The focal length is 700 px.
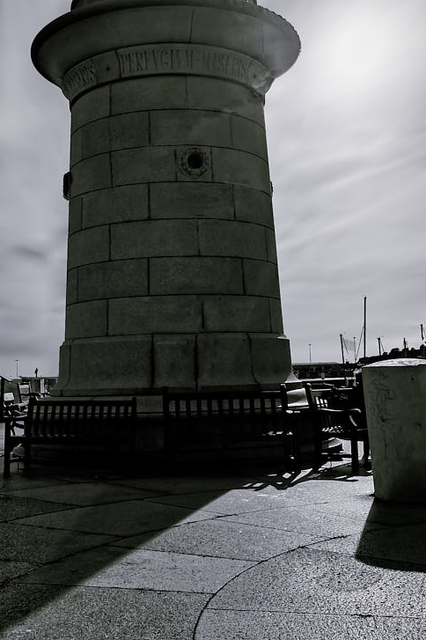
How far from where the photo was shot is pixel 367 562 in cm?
408

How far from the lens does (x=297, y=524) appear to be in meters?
5.21

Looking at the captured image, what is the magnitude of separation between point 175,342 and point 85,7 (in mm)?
4909

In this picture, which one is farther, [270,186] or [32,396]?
[270,186]

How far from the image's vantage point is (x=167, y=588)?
3.66m

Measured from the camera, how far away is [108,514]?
18.8ft

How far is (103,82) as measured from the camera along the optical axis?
9.86 metres

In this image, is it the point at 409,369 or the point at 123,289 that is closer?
the point at 409,369

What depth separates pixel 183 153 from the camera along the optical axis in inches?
375

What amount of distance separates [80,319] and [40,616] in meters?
6.66

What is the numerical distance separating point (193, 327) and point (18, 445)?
389cm

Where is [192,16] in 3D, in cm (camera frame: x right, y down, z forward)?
(-29, -419, 942)

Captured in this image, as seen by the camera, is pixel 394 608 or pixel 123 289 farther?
pixel 123 289

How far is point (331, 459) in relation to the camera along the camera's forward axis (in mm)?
9416

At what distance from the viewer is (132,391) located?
8.92 m

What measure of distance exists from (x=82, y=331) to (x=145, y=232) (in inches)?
64.9

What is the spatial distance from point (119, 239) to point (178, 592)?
21.2 feet

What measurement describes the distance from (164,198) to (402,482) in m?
5.07

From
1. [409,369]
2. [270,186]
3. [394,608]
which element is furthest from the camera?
[270,186]

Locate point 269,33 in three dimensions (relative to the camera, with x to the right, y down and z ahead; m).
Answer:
(0.83, -4.19, 10.07)

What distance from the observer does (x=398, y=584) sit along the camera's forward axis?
12.0 ft

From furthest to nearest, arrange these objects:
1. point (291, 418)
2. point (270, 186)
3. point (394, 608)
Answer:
1. point (270, 186)
2. point (291, 418)
3. point (394, 608)

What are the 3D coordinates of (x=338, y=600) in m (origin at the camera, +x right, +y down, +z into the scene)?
(0.59, 1.33, 3.40)
